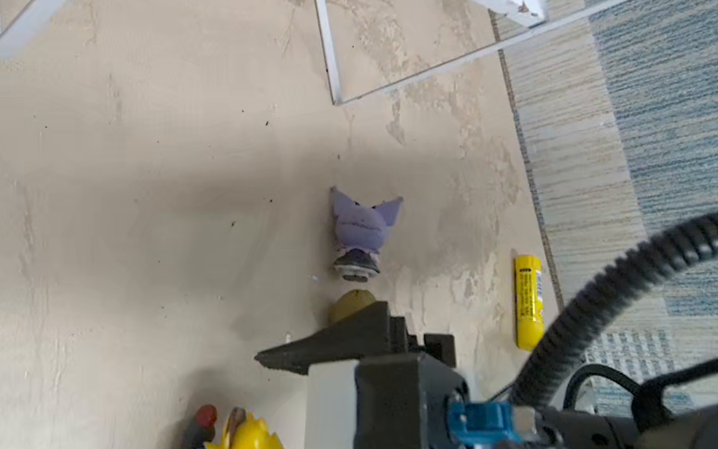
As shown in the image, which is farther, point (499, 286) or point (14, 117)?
point (499, 286)

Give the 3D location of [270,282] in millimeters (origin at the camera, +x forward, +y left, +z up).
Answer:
(357, 61, -36)

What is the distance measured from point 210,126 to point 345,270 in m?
0.143

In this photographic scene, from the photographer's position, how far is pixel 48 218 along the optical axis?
23.7 centimetres

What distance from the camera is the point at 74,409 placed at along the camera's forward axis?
23.8 cm

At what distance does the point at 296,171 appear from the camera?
0.397 m

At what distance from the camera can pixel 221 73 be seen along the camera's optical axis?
0.347 metres

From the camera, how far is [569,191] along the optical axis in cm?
82.3

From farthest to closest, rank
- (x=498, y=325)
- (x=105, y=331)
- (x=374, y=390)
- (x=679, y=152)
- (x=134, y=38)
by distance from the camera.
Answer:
(x=679, y=152)
(x=498, y=325)
(x=134, y=38)
(x=105, y=331)
(x=374, y=390)

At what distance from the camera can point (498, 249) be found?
2.190ft

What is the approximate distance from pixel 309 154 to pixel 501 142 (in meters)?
0.395

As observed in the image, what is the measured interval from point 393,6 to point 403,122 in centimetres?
12.1

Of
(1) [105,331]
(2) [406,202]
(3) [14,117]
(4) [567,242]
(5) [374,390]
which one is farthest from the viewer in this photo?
(4) [567,242]

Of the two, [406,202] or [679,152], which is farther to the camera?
[679,152]

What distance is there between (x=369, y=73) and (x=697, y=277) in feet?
1.591

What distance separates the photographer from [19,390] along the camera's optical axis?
0.716 feet

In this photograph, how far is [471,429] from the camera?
0.180 m

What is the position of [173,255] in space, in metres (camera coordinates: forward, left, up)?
(0.296, 0.107, -0.017)

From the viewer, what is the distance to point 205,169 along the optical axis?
324 millimetres

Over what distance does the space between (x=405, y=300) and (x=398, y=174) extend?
0.348 feet

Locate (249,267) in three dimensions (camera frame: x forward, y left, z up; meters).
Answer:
(0.343, 0.072, -0.026)

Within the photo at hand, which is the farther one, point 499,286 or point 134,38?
point 499,286

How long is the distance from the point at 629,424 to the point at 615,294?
0.373ft
